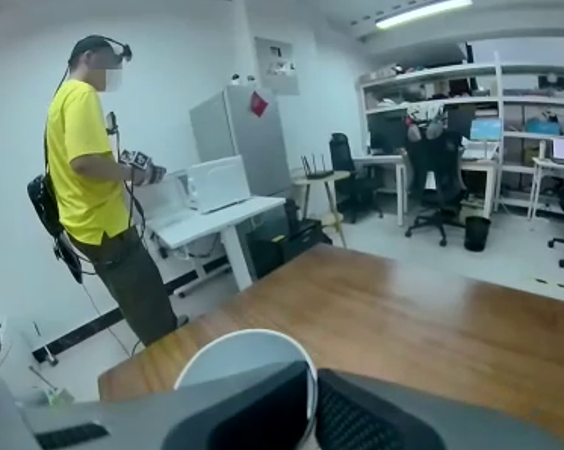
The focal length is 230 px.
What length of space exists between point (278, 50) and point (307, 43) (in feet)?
1.569

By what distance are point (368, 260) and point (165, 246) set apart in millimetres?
1872

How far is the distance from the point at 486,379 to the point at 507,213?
10.175 feet

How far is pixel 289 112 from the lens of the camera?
2.232m

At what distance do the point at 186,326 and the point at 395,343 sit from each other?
0.377 meters

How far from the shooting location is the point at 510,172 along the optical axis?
2.698m

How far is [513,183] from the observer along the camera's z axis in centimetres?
268.5

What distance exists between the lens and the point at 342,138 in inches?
111.17

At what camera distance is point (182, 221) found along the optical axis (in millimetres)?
1184

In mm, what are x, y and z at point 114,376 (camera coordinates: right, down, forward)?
(-302, 255, 308)

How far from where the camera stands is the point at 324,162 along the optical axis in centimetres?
264.5

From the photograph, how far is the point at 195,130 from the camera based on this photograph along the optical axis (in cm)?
181.4

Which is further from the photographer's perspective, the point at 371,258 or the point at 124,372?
the point at 371,258

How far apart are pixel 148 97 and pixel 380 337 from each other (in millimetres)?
2147

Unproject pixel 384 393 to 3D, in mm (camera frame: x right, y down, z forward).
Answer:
(45, 76, 80)

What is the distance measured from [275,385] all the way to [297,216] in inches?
59.72

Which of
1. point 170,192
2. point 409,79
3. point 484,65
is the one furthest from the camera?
point 409,79

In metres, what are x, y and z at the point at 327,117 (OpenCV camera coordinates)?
(0.545, -1.374, 2.719)

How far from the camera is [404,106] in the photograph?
2.729 meters

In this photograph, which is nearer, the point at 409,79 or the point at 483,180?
the point at 483,180

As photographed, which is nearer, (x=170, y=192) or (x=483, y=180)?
(x=170, y=192)

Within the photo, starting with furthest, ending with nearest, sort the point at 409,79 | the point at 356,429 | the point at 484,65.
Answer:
the point at 409,79 → the point at 484,65 → the point at 356,429

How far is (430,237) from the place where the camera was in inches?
76.88
